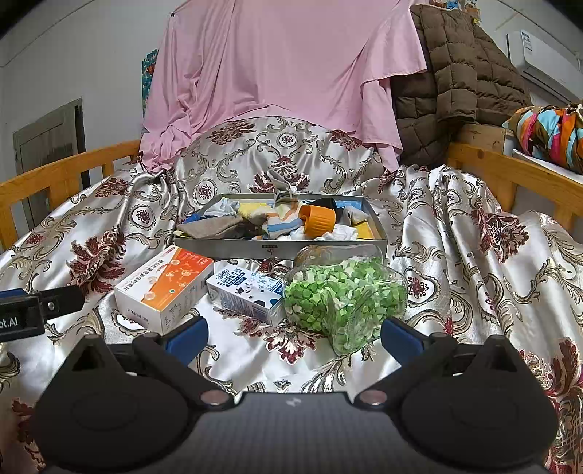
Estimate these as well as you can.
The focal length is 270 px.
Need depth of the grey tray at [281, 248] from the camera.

~40.8 cm.

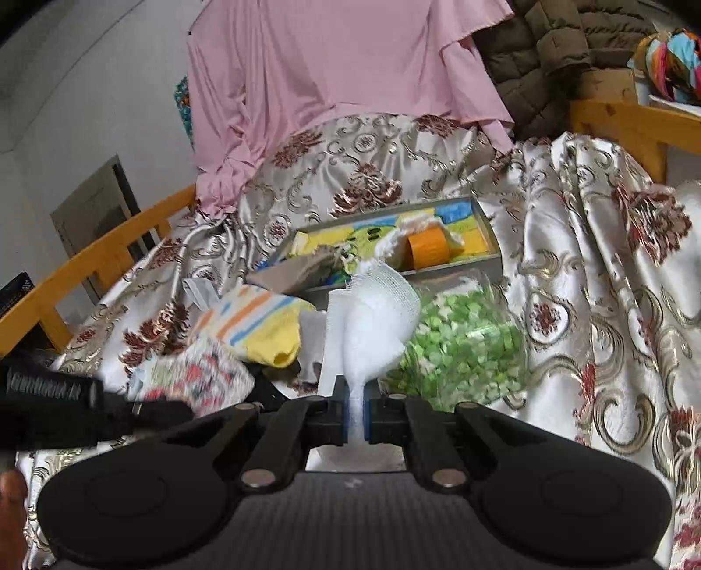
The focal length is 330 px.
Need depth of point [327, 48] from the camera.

~85.1 cm.

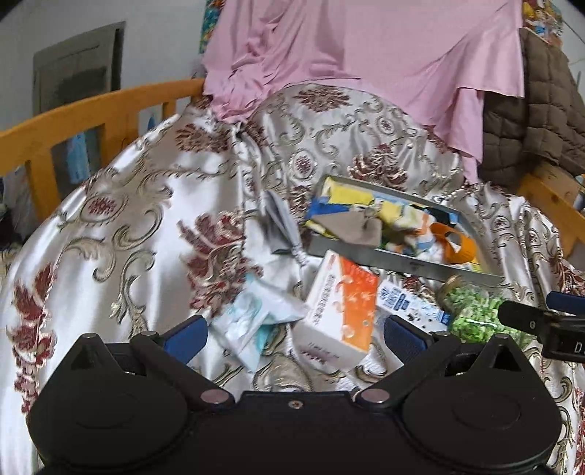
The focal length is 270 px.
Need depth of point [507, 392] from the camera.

~4.9 cm.

